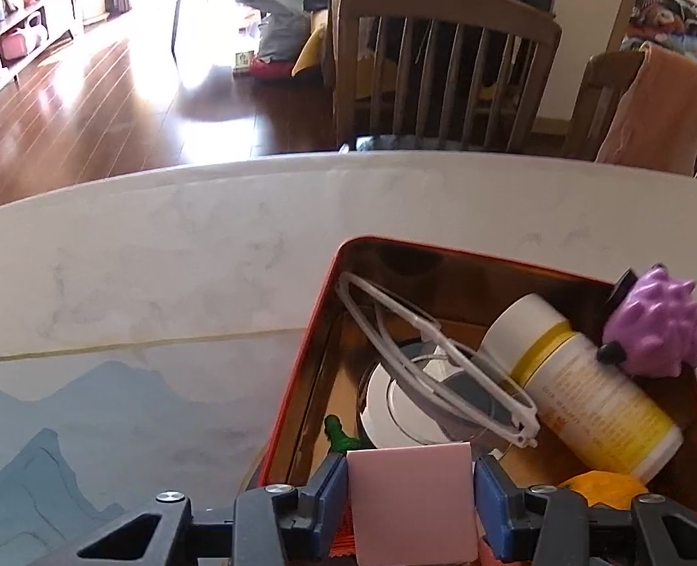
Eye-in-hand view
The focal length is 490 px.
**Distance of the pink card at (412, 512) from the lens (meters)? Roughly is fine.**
0.14 m.

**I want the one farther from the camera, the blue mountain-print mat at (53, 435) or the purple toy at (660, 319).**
The blue mountain-print mat.

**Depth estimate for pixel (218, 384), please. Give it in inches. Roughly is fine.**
10 in.

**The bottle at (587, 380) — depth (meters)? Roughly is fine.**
0.20 m.

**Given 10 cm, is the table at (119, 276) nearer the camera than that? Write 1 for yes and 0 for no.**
0

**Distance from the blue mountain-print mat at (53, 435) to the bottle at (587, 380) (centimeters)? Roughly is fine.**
27 cm.

